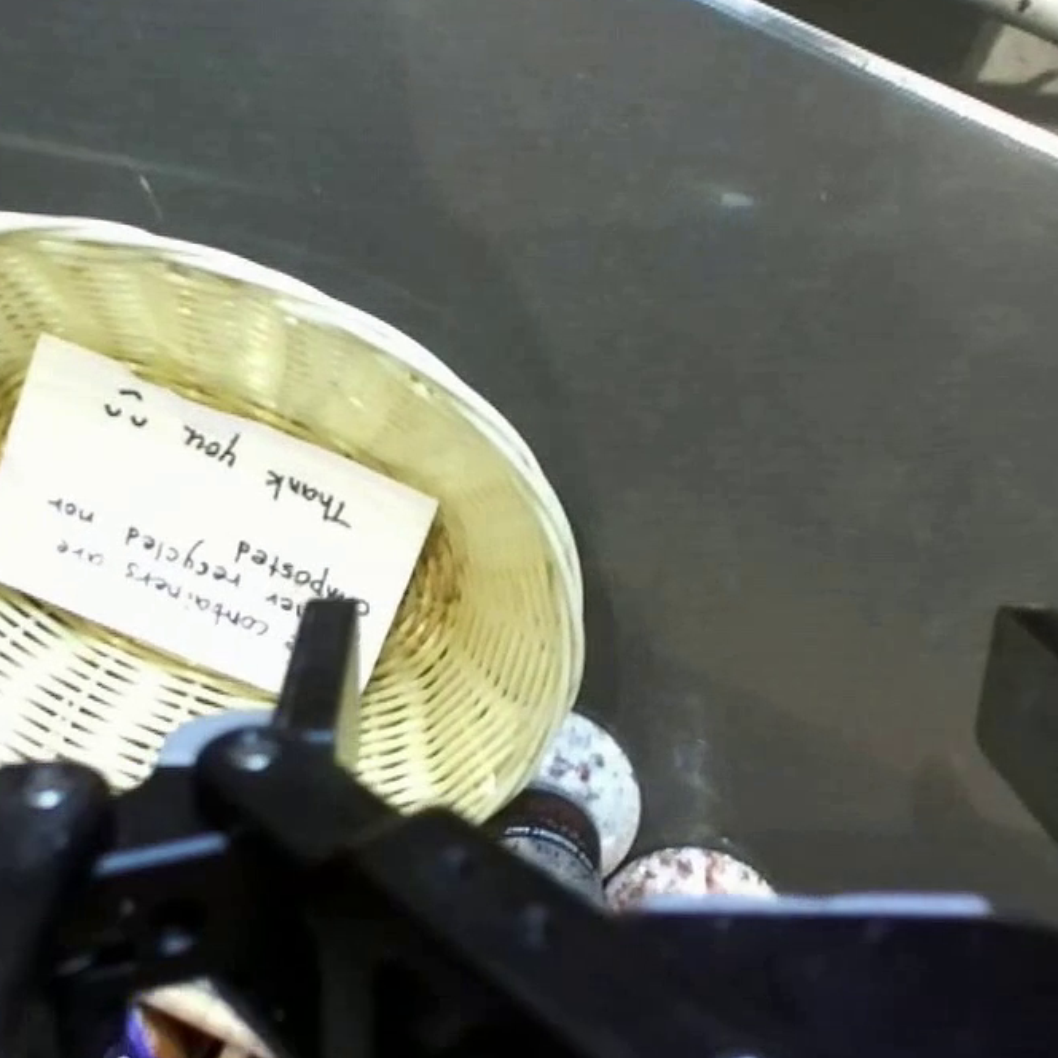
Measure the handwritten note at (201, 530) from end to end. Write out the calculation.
True span ≈ 12.5 cm
Opposite edges: (2, 449), (396, 610)
Span in the image = √((396 − 2)² + (610 − 449)²) = 426 px
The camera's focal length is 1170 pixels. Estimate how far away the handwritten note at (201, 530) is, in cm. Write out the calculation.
Distance = focal length × true span ÷ span in the image = 1170 × 12.5 ÷ 426 = 34.3 cm
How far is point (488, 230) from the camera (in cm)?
33.6
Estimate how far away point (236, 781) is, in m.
0.109
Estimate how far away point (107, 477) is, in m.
0.345
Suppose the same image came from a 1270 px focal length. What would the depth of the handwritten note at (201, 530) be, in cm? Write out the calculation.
Distance = focal length × true span ÷ span in the image = 1270 × 12.5 ÷ 426 = 37.3 cm
